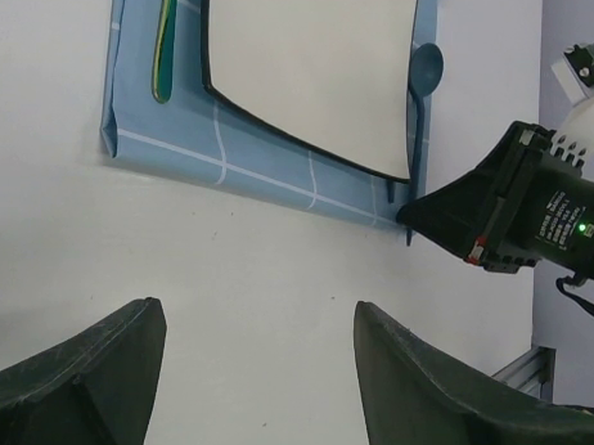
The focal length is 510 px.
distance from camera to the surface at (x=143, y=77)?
Roughly 24.3 centimetres from the viewpoint.
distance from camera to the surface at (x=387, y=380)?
Roughly 10.1 centimetres from the viewpoint.
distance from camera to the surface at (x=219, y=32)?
Roughly 26.5 centimetres from the viewpoint.
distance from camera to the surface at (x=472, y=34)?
Roughly 56.1 centimetres from the viewpoint.
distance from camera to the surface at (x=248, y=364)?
Roughly 30.3 centimetres from the viewpoint.
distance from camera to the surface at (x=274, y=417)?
Roughly 32.3 centimetres from the viewpoint.
